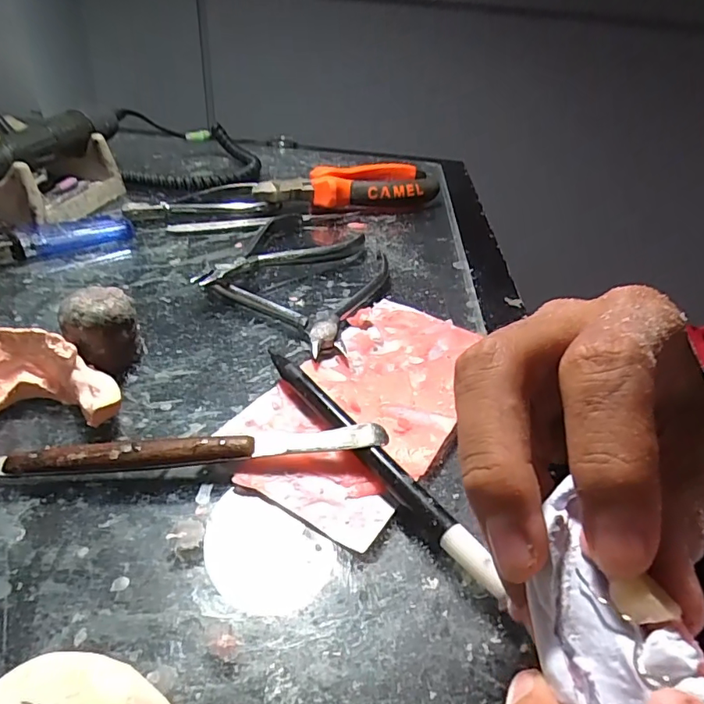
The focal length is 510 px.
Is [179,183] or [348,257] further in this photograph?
[179,183]

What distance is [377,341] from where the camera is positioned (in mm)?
258

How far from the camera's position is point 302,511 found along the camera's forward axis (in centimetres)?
17.3

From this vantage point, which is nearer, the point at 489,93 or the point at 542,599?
the point at 542,599

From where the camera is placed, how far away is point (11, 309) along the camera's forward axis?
26.0 centimetres

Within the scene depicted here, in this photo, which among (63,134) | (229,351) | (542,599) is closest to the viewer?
(542,599)

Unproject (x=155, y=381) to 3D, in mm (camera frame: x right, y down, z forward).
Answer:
(-87, 13, 226)

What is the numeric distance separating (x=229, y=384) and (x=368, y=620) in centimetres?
11.8

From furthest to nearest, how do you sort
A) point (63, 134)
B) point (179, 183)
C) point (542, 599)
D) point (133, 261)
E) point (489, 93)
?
point (489, 93) → point (179, 183) → point (63, 134) → point (133, 261) → point (542, 599)

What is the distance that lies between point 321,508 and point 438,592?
4.6 cm

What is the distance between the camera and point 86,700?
10.3cm

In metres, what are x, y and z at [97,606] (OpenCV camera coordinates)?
(-0.073, 0.073, 0.145)

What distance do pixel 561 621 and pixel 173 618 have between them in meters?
0.10

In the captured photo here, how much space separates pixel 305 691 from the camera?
5.33 inches

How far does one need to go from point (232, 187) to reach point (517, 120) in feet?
1.78

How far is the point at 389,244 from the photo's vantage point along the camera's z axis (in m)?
0.36

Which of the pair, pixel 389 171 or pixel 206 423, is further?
pixel 389 171

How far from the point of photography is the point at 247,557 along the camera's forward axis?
160mm

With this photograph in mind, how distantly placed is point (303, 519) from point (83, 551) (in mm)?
69

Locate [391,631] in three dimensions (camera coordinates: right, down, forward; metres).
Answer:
(0.012, 0.082, 0.149)

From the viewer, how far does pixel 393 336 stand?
262 millimetres

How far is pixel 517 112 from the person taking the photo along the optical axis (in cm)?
75.3

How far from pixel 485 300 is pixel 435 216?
0.13 meters
